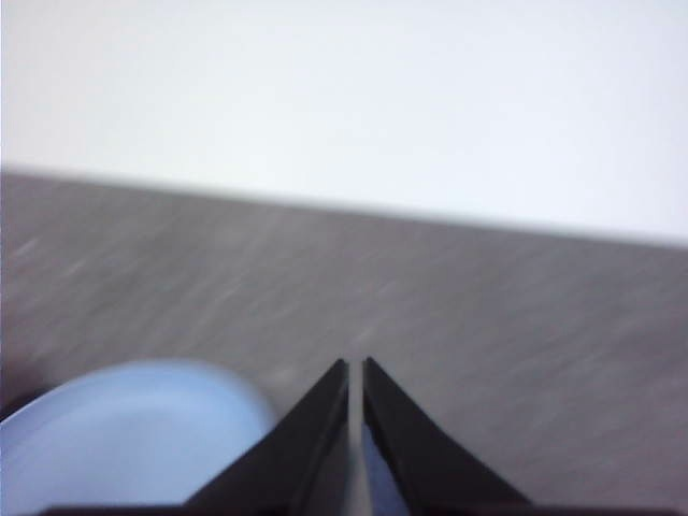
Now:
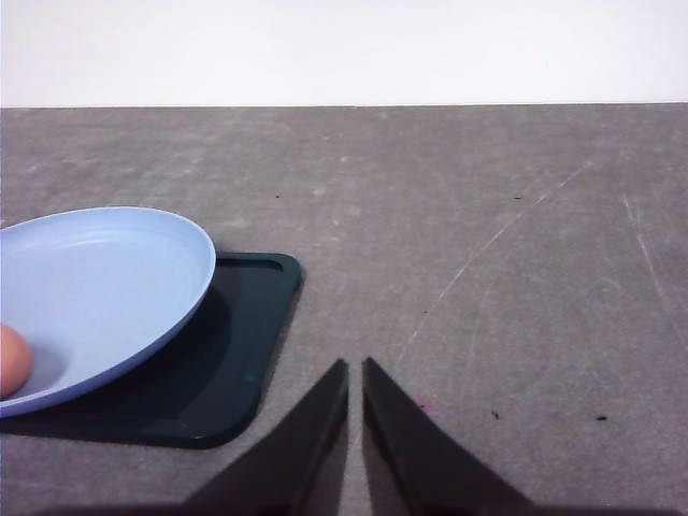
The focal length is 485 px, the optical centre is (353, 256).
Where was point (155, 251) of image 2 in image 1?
[210, 420]
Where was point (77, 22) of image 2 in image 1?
[129, 104]
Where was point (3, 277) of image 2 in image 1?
[60, 441]
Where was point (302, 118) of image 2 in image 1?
[341, 228]
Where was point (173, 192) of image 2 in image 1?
[219, 322]
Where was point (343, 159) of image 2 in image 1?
[384, 293]
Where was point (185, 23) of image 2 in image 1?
[237, 121]
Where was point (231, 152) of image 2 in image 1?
[273, 268]
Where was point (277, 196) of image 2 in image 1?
[322, 339]
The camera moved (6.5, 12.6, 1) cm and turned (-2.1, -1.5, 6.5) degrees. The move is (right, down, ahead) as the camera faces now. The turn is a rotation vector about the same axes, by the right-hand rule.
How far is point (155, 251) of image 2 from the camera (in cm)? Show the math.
Same point in image 1: (210, 420)
Lens distortion: small
With the camera's turn undone = (210, 420) rotated by (2.1, 1.5, -6.5) degrees = (243, 413)
Disparity in y = 413 - 251 = 162 px
Pixels from centre = 413 - 256 = 157 px
Depth = (focal length · move down - pixels from centre · move ahead) / disparity = (485 · 12.6 - 157 · 1) / 162 = (6111 - 157) / 162 = 5954 / 162 = 36.8 cm
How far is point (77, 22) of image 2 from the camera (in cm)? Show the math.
Same point in image 1: (129, 104)
Lens distortion: small
With the camera's turn undone = (129, 104) rotated by (2.1, 1.5, -6.5) degrees = (125, 112)
Disparity in y = 112 - 22 = 90 px
Pixels from centre = 112 - 256 = -144 px
Depth = (focal length · move down - pixels from centre · move ahead) / disparity = (485 · 12.6 - (-144) · 1) / 90 = (6111 - (-144)) / 90 = 6255 / 90 = 69.5 cm
